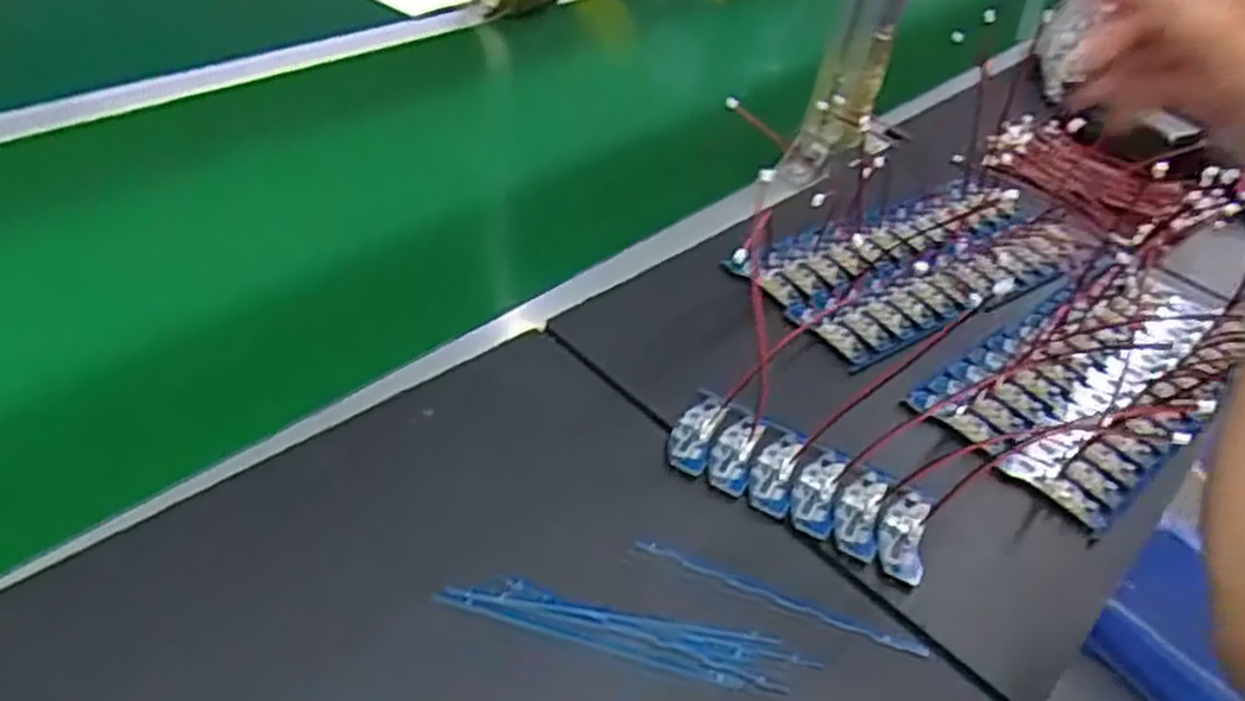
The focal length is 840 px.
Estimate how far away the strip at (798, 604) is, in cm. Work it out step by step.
Endpoints: (634, 544), (931, 654)
Actual span ≈ 16.7 cm
Apparent span = sqrt((931 - 634)^2 + (654 - 544)^2) = 317 px
Depth = focal length * actual span / apparent span = 840 * 16.7 / 317 = 44.3 cm
